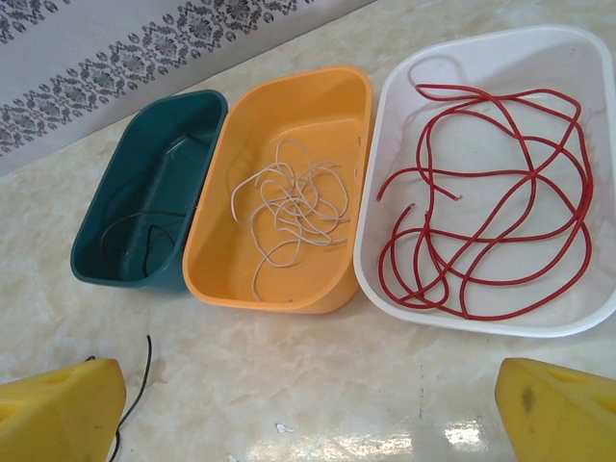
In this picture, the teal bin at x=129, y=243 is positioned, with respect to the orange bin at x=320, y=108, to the left.
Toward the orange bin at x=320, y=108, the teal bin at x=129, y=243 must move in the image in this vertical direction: up.
